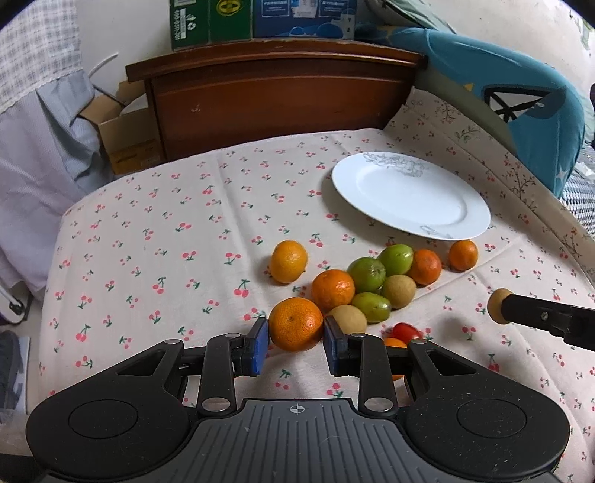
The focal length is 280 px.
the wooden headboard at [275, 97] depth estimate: 38.0 cm
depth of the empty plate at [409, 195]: 31.7 cm
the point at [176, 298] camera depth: 21.6 cm
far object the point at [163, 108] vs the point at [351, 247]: The point at [163, 108]
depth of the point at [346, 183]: 31.0 cm
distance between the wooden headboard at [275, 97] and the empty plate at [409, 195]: 25.2 cm
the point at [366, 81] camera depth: 39.3 cm
